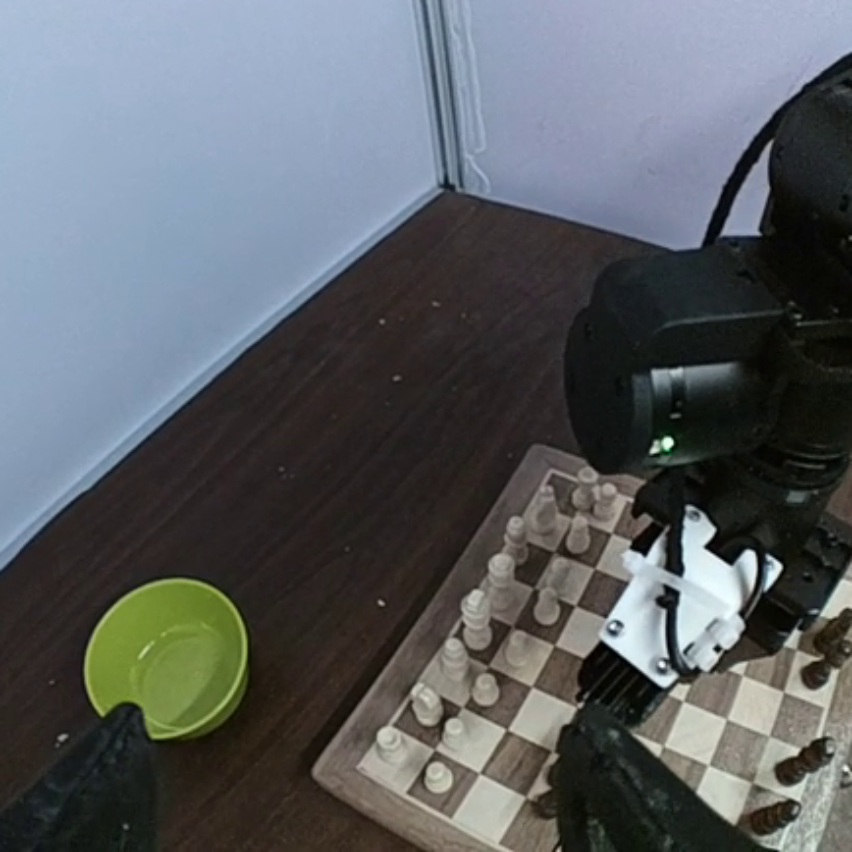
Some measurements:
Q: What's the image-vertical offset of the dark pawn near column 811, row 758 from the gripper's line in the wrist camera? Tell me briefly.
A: Jog 18.4 cm down.
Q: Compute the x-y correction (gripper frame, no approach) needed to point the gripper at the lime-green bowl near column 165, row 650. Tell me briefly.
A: It's 13.4 cm left and 25.0 cm down.
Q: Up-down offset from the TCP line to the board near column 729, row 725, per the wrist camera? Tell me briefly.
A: The board is 21.3 cm down.
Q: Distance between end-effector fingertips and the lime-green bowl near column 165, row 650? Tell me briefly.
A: 38.1 cm away.
